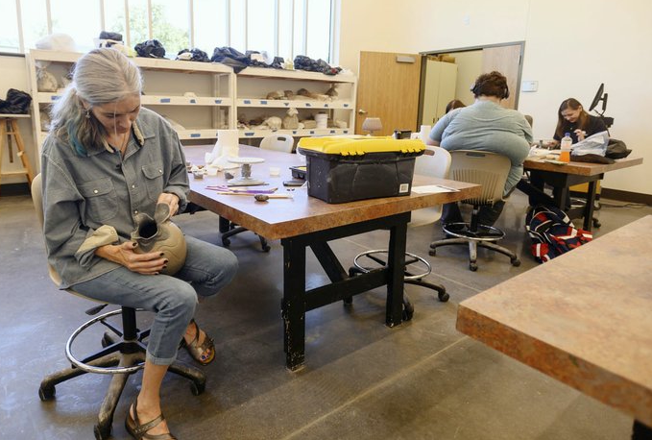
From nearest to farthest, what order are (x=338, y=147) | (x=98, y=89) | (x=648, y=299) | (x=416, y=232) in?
(x=648, y=299)
(x=98, y=89)
(x=338, y=147)
(x=416, y=232)

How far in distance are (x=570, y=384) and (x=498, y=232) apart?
3.00 metres

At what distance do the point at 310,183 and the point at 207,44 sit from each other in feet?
16.0

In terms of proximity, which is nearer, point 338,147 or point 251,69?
point 338,147

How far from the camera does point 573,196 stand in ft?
17.7

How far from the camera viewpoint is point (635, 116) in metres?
5.18

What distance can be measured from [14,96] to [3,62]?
0.52 meters

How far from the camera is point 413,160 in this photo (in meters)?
1.81

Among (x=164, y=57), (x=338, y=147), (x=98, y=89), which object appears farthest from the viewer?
(x=164, y=57)

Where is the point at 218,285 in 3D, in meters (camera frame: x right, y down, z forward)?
(-0.39, 0.24, 1.58)

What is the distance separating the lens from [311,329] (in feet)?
7.02

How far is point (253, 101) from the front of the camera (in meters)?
5.55

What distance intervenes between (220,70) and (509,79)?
153 inches

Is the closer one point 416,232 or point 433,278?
point 433,278

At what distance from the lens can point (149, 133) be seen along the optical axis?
155cm

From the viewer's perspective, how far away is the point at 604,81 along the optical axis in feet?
17.4

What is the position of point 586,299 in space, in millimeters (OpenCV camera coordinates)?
(412, 125, 720)

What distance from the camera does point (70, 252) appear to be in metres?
1.33

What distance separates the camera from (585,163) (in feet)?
10.3

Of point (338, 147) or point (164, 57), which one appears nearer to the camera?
point (338, 147)

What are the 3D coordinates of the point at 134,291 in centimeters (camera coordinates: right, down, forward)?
(-58, 22, 132)

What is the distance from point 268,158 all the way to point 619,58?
4653 millimetres

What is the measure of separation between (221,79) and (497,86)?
3.72m
